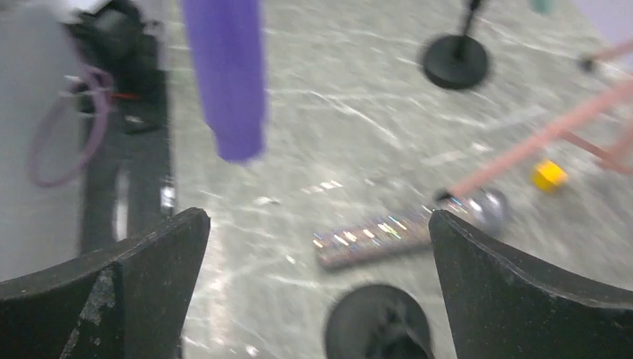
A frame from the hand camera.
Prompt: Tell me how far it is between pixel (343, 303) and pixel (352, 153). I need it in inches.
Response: 7.9 in.

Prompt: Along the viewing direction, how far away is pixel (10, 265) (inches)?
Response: 19.1 in.

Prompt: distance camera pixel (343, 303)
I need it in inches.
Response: 17.2 in.

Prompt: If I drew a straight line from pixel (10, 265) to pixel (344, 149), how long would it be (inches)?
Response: 17.4 in.

